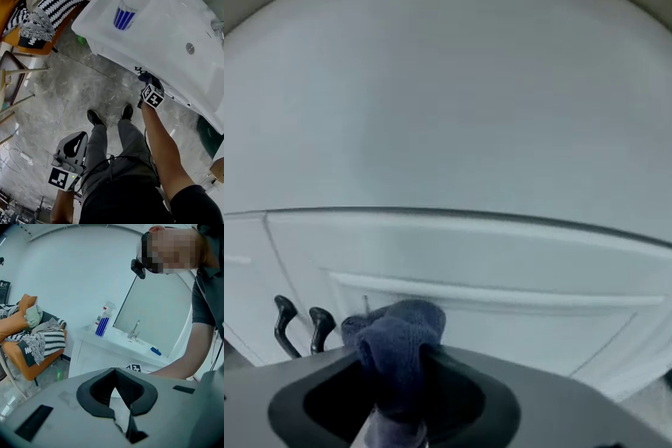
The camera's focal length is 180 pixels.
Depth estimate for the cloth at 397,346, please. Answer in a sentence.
It's 0.073 m away.
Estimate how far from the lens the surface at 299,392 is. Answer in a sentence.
The surface at 299,392 sits about 0.032 m away.
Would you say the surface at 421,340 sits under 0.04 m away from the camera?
no
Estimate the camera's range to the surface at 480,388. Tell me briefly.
Depth: 0.055 m.
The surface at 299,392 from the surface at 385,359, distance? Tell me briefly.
0.043 m or so.
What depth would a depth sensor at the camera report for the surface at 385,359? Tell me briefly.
Somewhere near 0.068 m.
